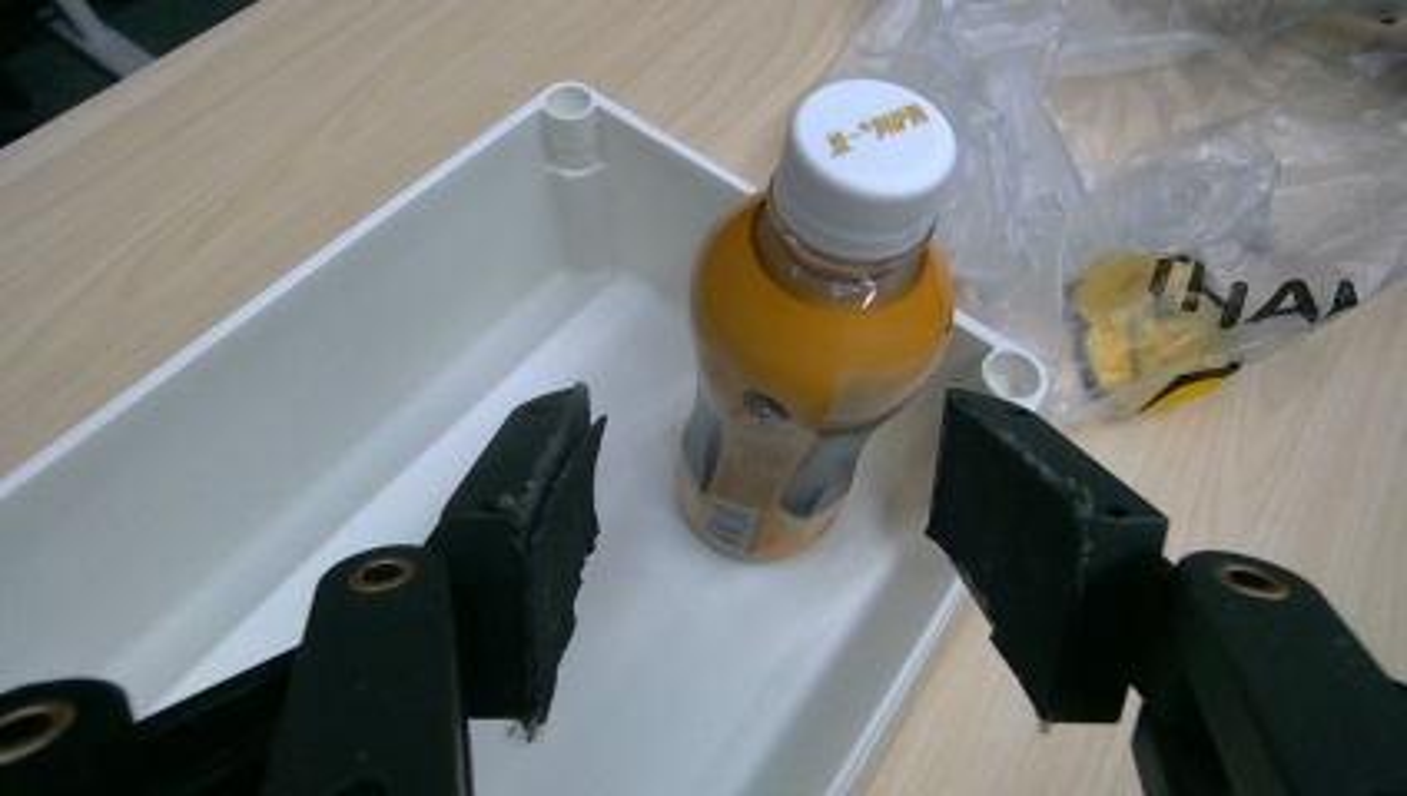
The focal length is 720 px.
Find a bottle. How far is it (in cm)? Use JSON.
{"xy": [824, 290], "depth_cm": 13.6}
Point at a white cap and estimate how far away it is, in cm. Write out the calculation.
Pixel: (871, 144)
Edges: (836, 253), (893, 83)
Span in pixels = sqrt((893 - 836)**2 + (253 - 83)**2) = 179 px
True span ~ 3.3 cm
Depth = focal length * true span / span in pixels = 720 * 3.3 / 179 = 13.3 cm
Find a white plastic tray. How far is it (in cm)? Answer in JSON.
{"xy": [280, 456], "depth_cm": 24.0}
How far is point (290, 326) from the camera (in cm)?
21.6
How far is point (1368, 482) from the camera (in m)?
0.285
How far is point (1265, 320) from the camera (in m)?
0.281
